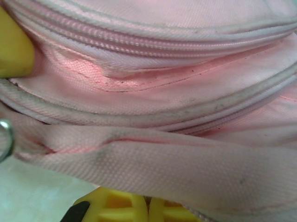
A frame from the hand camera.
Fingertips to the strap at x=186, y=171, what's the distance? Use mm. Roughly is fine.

41 mm.

